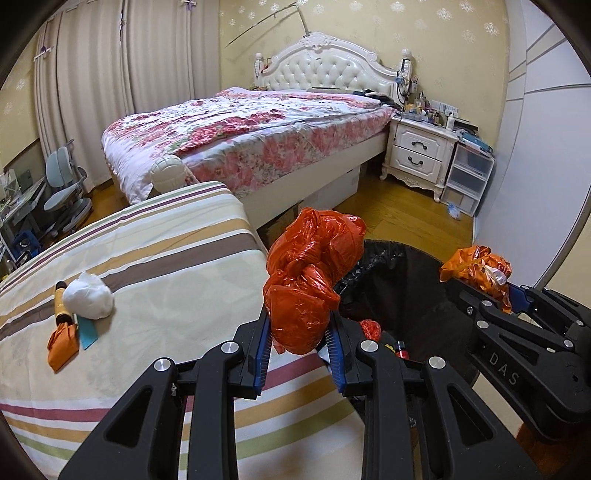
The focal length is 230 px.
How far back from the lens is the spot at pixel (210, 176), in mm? ~584 millimeters
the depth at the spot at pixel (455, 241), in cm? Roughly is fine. ~118 centimeters
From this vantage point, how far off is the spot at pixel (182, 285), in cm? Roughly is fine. ~19 centimeters
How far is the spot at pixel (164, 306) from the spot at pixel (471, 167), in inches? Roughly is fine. ~73 inches
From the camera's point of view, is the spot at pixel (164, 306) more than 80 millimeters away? yes
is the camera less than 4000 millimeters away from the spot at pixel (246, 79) yes
